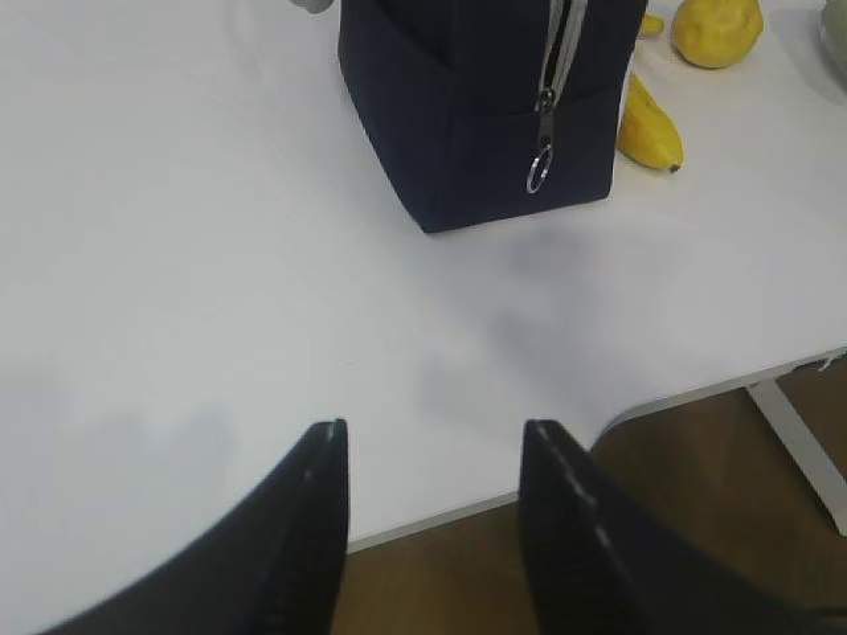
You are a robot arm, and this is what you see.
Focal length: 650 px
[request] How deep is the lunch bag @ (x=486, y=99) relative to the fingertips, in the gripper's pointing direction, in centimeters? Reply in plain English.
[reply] The lunch bag @ (x=486, y=99) lies ahead of the gripper tips, along the gripper axis, by 27.5 cm.
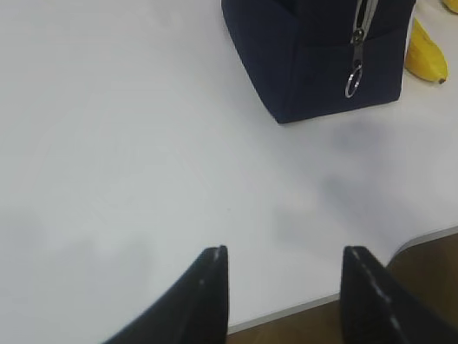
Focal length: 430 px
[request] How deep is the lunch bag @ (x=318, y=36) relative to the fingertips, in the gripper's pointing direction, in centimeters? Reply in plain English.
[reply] The lunch bag @ (x=318, y=36) lies ahead of the gripper tips, along the gripper axis, by 27.5 cm.
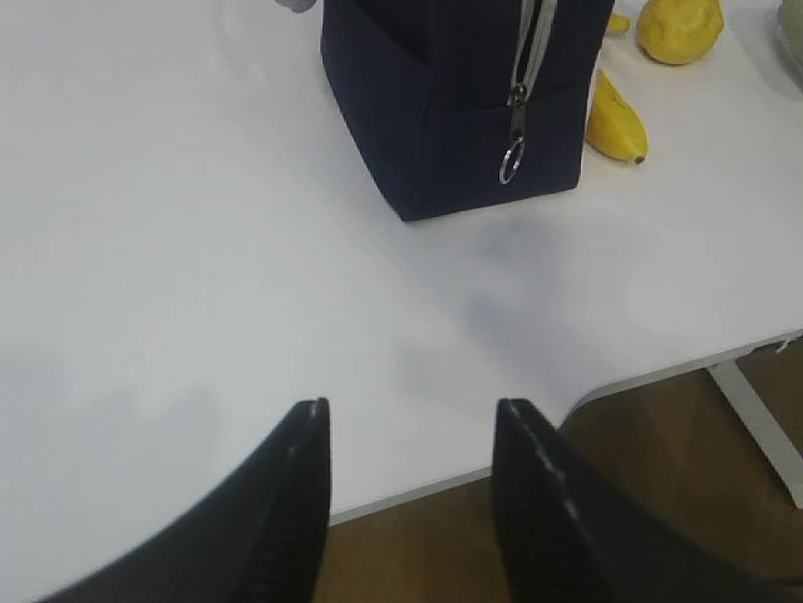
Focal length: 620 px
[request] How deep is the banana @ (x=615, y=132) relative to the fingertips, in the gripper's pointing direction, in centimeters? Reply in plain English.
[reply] The banana @ (x=615, y=132) lies ahead of the gripper tips, along the gripper axis, by 37.4 cm.
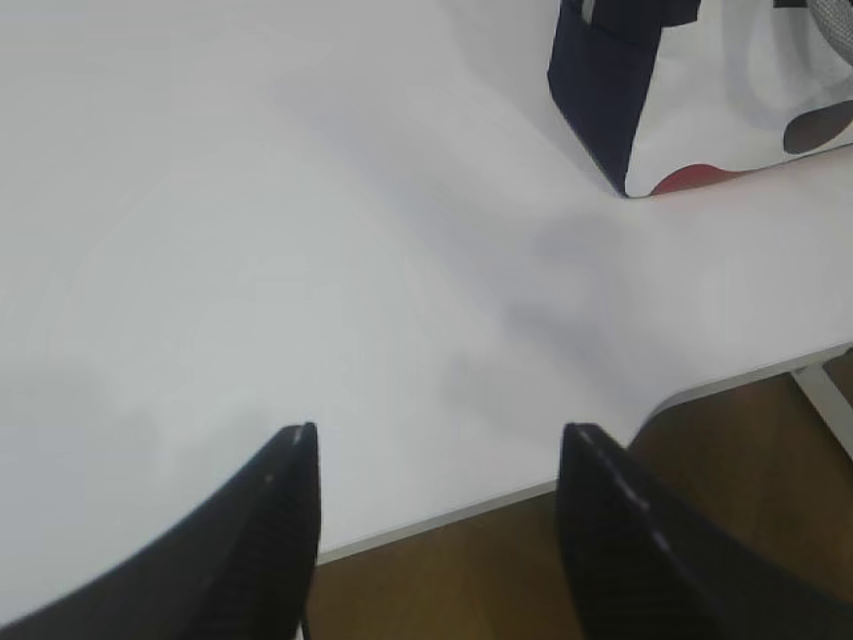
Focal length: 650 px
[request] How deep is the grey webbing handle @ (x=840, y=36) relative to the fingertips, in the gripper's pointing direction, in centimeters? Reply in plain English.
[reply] The grey webbing handle @ (x=840, y=36) lies ahead of the gripper tips, along the gripper axis, by 25.0 cm.
